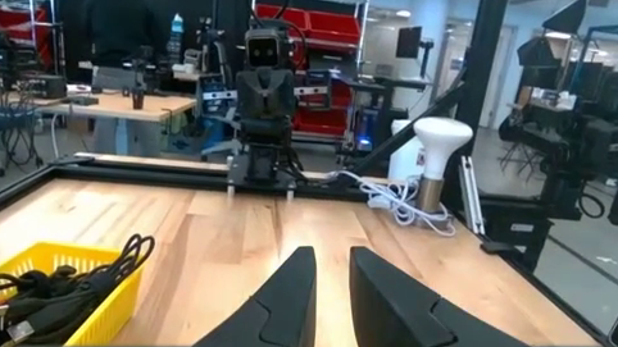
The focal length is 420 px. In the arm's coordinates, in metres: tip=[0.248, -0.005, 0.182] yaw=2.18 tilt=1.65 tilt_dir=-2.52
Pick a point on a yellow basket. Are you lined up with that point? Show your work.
Yellow basket: pixel (26, 307)
Going straight down, the gripper lands: below the picture
Gap right in the picture: about -0.193 m
Gap up in the picture: about 0.164 m
Picture right, in the arm's axes = (cos(yaw), sin(yaw)) = (cos(2.18), sin(2.18)) = (-0.572, 0.820)
Picture up, in the arm's axes = (-sin(yaw), cos(yaw)) = (-0.820, -0.572)
Move = gap right * picture right + gap up * picture up = -0.193 * (-0.572, 0.820) + 0.164 * (-0.820, -0.572) = (-0.024, -0.252) m
New position = tip + move = (0.248, -0.005) + (-0.024, -0.252) = (0.224, -0.257) m
Length of the move = sqrt((-0.024)^2 + (-0.252)^2) = 0.253 m
Lined up (within 0.02 m)? 0.253 >= 0.02, so no
